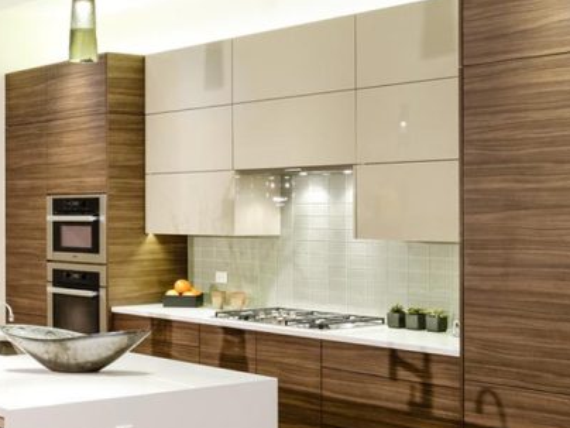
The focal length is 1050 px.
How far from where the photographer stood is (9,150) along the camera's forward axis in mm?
7401

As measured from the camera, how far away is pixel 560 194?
13.9 ft

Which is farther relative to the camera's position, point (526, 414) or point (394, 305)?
point (394, 305)

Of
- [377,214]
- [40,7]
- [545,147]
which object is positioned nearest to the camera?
[545,147]

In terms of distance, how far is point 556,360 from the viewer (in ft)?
14.0

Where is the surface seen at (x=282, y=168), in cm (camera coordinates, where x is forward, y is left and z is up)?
(569, 2, 24)

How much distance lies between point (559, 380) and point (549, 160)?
2.78 ft

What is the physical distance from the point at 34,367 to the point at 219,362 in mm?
2054

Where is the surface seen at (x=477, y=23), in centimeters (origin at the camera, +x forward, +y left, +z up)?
(453, -78, 79)

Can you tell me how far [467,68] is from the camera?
4.58m

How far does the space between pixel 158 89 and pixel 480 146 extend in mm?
2518

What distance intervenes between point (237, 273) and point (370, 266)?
3.42ft

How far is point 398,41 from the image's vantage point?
5017 millimetres

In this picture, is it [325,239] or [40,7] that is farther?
[40,7]

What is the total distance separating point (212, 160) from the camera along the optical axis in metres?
6.05

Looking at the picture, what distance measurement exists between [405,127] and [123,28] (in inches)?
122

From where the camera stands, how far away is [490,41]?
14.7ft

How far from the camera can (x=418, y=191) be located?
4.93 meters

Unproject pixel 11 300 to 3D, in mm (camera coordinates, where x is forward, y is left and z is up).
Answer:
(7277, 1928, -611)

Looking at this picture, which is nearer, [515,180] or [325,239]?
[515,180]

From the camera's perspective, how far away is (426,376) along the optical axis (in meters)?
4.74

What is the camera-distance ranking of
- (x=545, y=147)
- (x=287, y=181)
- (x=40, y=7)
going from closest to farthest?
(x=545, y=147) → (x=287, y=181) → (x=40, y=7)

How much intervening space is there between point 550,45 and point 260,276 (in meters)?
2.52
